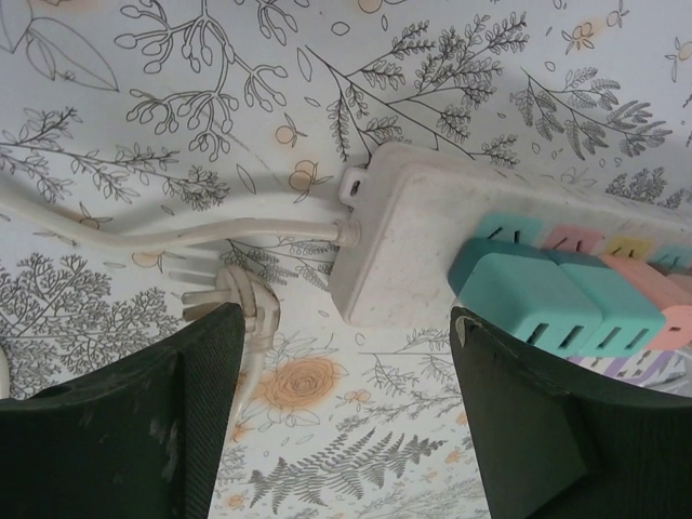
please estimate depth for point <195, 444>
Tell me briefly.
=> In camera coordinates, point <195, 444> has a depth of 104 mm.
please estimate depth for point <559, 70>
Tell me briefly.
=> In camera coordinates, point <559, 70> has a depth of 182 mm.
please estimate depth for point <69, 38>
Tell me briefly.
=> In camera coordinates, point <69, 38> has a depth of 125 mm.
